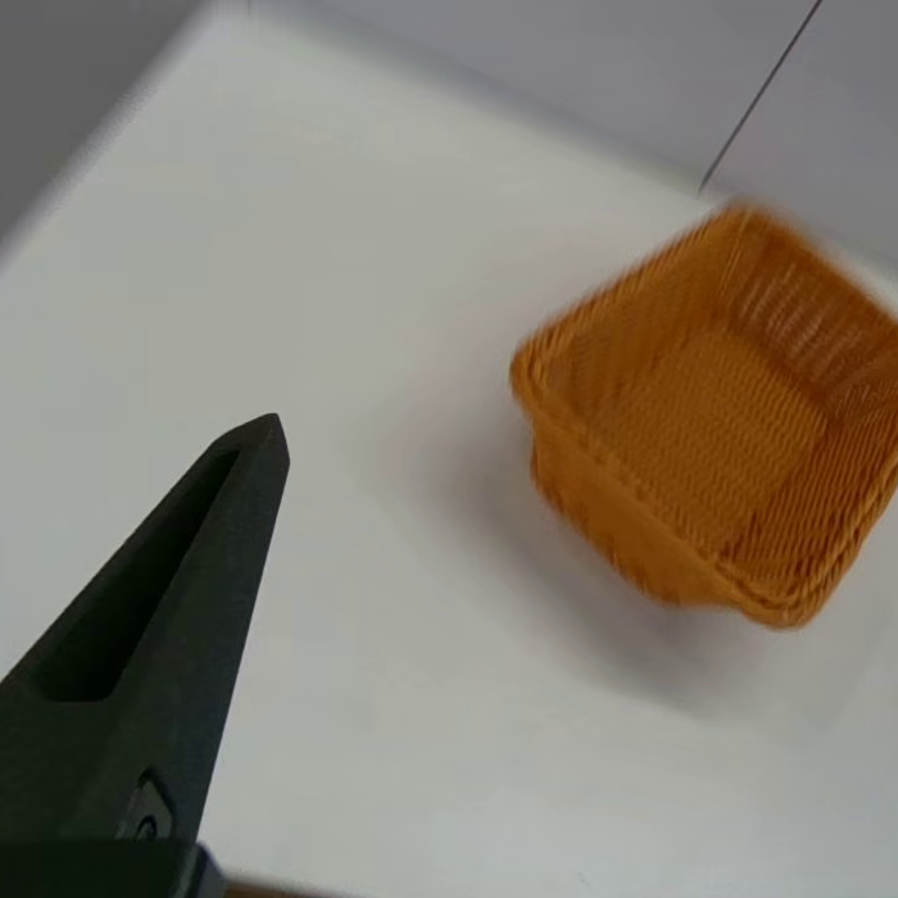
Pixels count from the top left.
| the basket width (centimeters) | 19.6 |
